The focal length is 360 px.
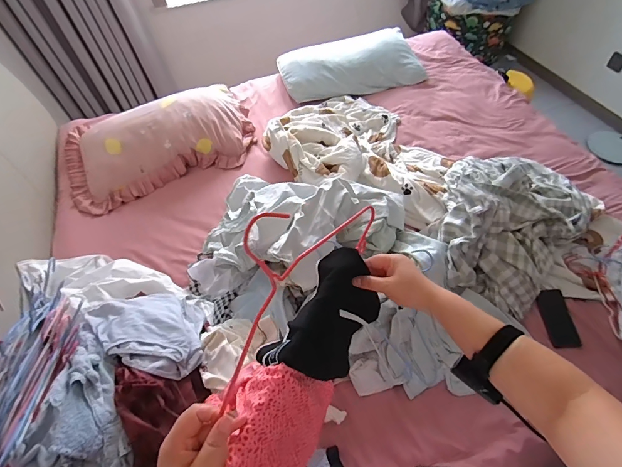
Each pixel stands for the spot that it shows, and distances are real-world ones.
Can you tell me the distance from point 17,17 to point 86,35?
28.1 centimetres

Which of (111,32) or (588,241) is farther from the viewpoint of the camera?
(111,32)

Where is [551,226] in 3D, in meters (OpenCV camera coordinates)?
(0.698, -0.019, 0.991)

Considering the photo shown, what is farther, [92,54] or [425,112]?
[92,54]

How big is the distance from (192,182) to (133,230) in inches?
11.08

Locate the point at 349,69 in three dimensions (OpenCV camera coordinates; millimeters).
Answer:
(186, -768, 1670)

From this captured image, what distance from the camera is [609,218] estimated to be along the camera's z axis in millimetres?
1121

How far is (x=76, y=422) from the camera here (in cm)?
66.2

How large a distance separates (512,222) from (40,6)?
93.86 inches

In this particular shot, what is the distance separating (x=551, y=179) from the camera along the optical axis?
1.217 metres

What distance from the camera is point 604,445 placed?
0.317 meters

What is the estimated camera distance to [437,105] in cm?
160.4

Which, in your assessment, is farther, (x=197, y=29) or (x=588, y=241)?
(x=197, y=29)

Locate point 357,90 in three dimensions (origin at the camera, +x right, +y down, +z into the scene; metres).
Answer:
(0.226, -0.676, 1.682)

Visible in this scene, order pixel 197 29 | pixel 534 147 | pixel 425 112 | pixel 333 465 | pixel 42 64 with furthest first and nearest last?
1. pixel 197 29
2. pixel 42 64
3. pixel 425 112
4. pixel 534 147
5. pixel 333 465

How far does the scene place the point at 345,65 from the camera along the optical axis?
1665 millimetres

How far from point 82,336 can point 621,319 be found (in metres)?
1.353

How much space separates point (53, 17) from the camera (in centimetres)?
192.2

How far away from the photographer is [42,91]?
6.936 feet

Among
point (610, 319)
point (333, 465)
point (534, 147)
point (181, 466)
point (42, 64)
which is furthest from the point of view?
point (42, 64)

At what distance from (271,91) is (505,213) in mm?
1225

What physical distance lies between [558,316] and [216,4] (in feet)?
8.368

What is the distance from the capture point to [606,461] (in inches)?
12.25
